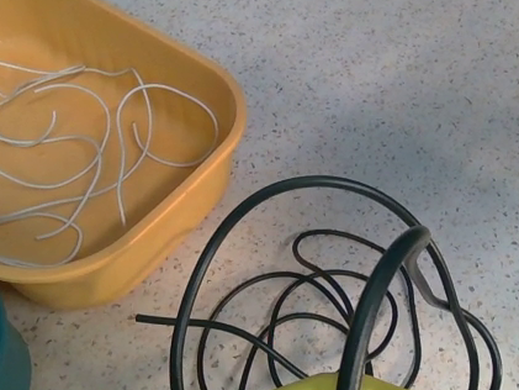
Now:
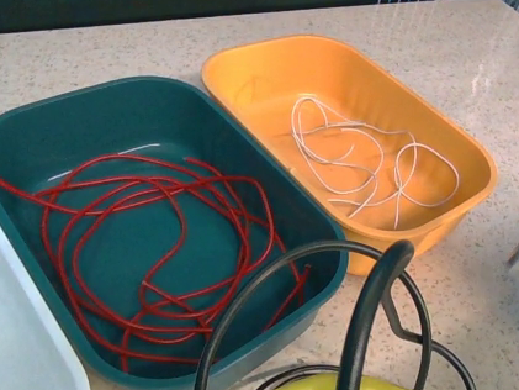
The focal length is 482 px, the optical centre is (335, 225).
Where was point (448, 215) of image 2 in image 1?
[167, 202]
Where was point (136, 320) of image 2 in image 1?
out of view
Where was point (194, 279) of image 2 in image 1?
out of view
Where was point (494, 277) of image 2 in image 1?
[291, 237]
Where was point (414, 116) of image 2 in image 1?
[133, 44]
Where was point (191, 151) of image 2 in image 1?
out of view
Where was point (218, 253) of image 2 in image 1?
out of view
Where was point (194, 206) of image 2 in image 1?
out of view
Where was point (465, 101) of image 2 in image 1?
out of view
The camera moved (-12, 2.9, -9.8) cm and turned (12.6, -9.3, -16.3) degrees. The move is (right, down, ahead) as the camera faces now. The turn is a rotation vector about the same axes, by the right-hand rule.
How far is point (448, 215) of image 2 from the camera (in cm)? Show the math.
Same point in image 1: (167, 202)
Lens distortion: small
Without the rotation = (167, 202) rotated by (-12.6, 9.3, 16.3) degrees = (247, 272)
Disparity in x = 247 − 448 = -201 px
Pixels from centre = 247 − 335 = -88 px
Depth = (focal length × move right − pixels from centre × move ahead) / disparity = (482 × (-12) − (-88) × (-9.8)) / (-201) = (-5784 − 862.4) / (-201) = -6646.4 / (-201) = 33.1 cm
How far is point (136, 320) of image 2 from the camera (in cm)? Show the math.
Same point in image 1: out of view, so can't triangulate
Depth by eye ≈ 30.1 cm
